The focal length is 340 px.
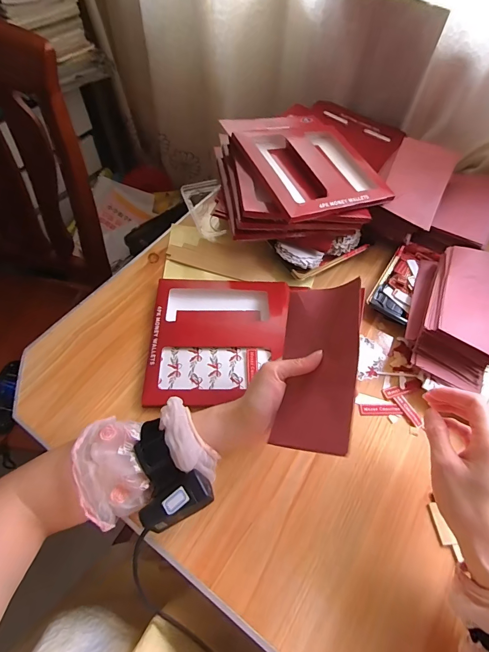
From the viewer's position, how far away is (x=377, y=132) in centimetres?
70.5

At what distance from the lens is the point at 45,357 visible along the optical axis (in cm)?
46.1

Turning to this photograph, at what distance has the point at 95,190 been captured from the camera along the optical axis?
1193 mm

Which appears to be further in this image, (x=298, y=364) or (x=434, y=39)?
(x=434, y=39)

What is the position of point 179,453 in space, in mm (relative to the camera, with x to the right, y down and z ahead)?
(-65, 129, 339)

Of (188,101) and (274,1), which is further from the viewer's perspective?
(188,101)

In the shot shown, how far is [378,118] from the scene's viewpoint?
750mm

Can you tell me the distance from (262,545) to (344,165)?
0.545m

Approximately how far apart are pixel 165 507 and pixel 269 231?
0.386 metres

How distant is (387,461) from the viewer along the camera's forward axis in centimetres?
41.5

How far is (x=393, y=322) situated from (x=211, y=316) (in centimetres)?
27.8

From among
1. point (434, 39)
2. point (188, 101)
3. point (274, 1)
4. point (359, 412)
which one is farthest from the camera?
point (188, 101)

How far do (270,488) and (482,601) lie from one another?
0.672 ft

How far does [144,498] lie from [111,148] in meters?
1.236

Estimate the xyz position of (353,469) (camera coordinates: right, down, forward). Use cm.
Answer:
(13.1, 17.3, 40.7)

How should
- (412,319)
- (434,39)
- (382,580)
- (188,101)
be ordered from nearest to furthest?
(382,580) → (412,319) → (434,39) → (188,101)

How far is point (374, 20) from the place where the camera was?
634 mm

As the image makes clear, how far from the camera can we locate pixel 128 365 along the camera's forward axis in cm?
45.8

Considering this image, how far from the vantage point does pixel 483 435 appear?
0.306 meters

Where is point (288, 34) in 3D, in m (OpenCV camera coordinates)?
(0.093, -0.615, 0.713)

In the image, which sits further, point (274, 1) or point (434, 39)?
point (274, 1)

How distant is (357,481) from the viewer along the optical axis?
40.1 cm

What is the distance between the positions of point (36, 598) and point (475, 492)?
0.770m
